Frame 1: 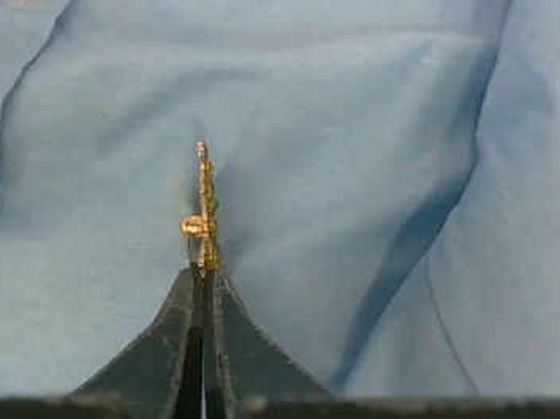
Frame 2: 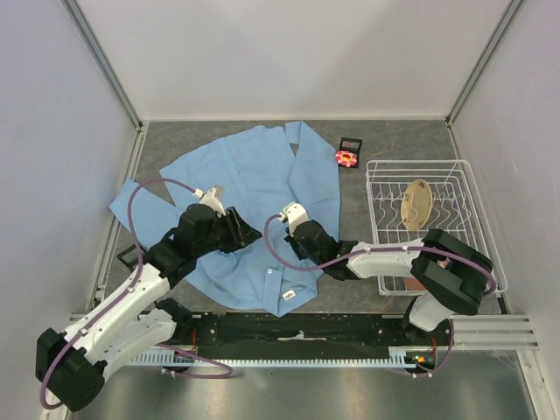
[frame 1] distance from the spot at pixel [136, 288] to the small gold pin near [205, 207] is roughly 33 millimeters
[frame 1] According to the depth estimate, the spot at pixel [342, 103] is 190 millimeters from the camera.
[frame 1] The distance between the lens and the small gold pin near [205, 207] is 165 millimeters.
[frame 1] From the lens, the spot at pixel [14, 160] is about 164 millimeters away.
